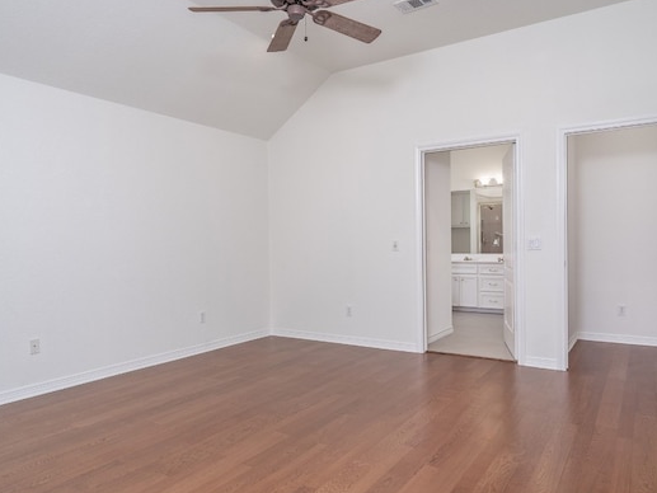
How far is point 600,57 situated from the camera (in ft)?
12.8

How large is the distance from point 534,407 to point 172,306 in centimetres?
348

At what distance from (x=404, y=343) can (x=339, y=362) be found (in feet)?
2.71

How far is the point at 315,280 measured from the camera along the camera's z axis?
5.64m

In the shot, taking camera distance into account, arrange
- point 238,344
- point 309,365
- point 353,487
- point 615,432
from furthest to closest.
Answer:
point 238,344 > point 309,365 > point 615,432 > point 353,487

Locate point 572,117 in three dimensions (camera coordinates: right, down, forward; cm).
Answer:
(215, -113, 403)

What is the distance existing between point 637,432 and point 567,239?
203 cm

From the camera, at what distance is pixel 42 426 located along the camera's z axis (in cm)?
310

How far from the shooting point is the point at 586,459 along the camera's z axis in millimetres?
2433

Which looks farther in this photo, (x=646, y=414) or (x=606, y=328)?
(x=606, y=328)

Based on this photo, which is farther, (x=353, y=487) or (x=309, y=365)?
(x=309, y=365)

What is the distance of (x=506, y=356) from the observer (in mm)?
4567

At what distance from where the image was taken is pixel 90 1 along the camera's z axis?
3.30m

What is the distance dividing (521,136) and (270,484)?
3618 millimetres

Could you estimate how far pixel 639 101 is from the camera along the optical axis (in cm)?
376

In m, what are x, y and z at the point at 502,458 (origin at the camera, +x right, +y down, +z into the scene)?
(0.94, 1.14, 2.47)

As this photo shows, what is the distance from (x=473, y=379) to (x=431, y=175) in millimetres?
2378

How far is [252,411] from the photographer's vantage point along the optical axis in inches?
129

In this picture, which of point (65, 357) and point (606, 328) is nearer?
point (65, 357)

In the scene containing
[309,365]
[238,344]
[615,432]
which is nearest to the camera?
[615,432]

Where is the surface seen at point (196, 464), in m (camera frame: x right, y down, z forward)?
(-0.71, 1.17, 2.50)

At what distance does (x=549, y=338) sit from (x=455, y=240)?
4029 mm

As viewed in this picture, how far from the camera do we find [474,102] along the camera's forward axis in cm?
451
